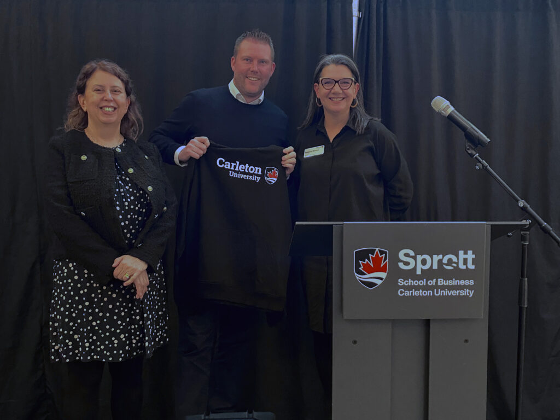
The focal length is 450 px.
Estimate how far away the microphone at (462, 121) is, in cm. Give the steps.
Opposite edges: (433, 98), (486, 146)
Physical span across the line of sight ≈ 28.8 cm
Apparent span = √((486 - 433)² + (146 - 98)²) = 72 px
Depth = focal length × physical span / apparent span = 450 × 28.8 / 72 = 180.0 cm
